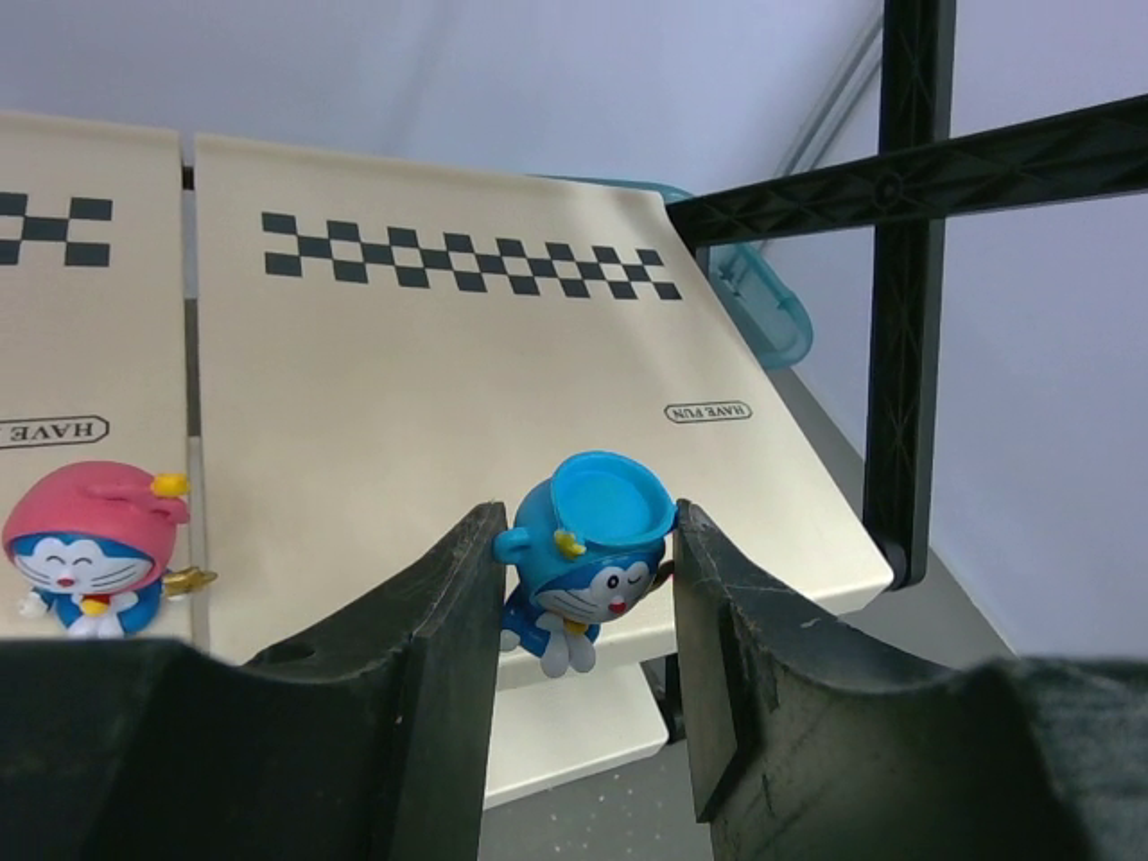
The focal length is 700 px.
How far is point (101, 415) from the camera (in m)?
0.197
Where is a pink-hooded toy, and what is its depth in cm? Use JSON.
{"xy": [99, 549], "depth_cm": 13.6}
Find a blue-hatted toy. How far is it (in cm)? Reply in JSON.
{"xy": [592, 560], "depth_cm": 12.0}
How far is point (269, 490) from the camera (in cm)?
19.9
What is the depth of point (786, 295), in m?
0.665
